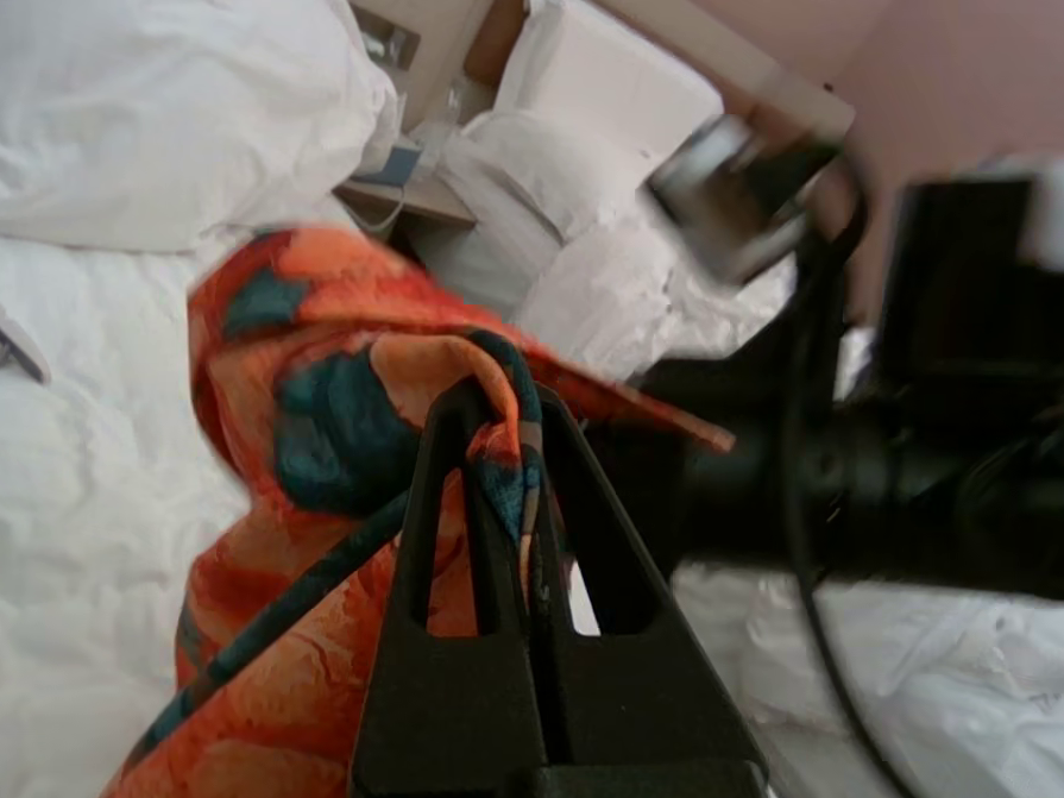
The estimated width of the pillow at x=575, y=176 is 0.6ft.
